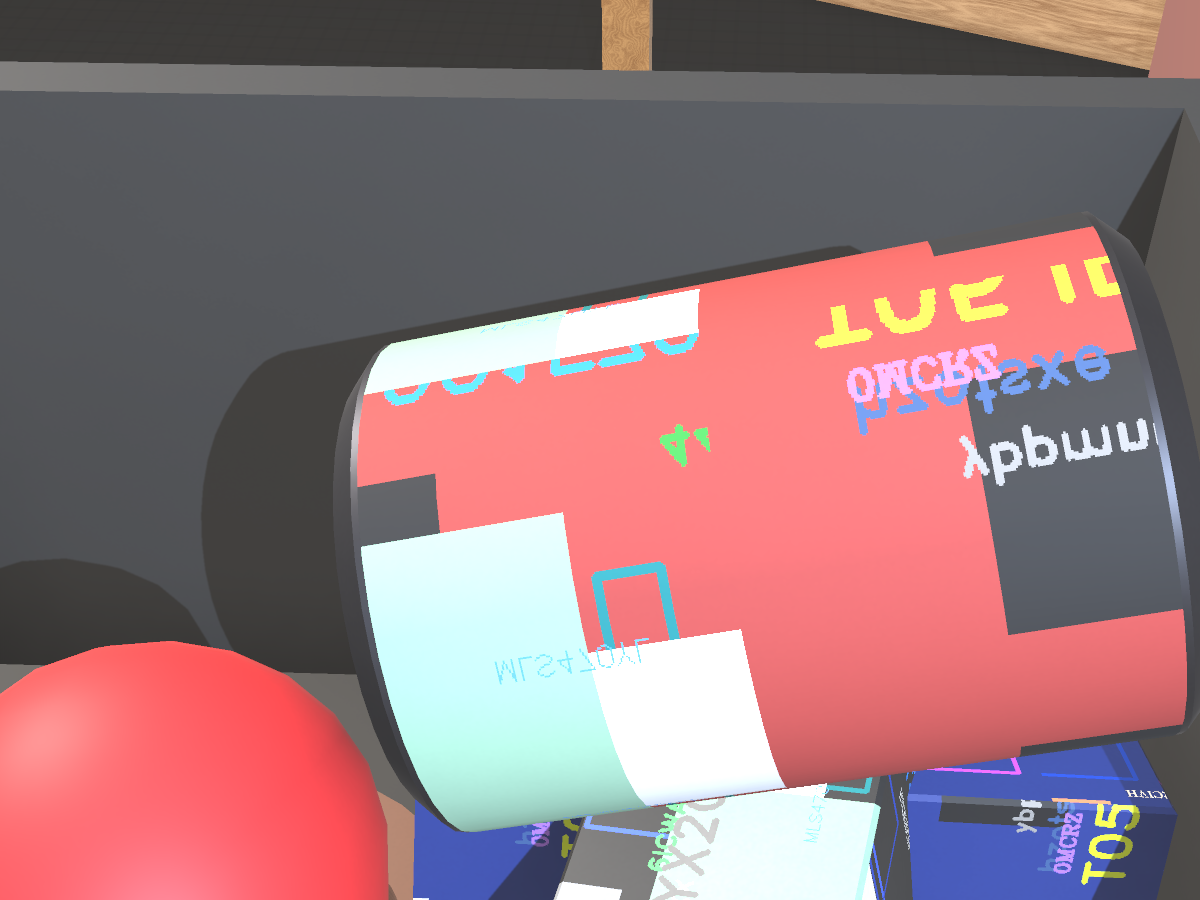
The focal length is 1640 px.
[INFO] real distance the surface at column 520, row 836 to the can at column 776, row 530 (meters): 0.092
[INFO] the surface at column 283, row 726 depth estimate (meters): 0.197
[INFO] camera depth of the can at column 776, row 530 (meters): 0.203
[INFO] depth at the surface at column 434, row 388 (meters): 0.223
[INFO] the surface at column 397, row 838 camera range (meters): 0.357
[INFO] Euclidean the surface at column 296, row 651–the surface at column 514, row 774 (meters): 0.210
